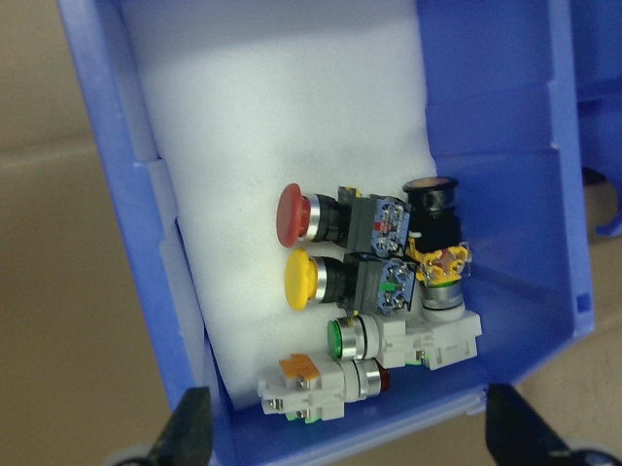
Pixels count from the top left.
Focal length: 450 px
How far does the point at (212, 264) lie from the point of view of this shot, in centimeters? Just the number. 28.9
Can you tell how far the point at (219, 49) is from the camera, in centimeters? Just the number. 27.3
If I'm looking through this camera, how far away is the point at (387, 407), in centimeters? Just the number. 28.8
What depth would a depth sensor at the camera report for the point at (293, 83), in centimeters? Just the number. 28.9
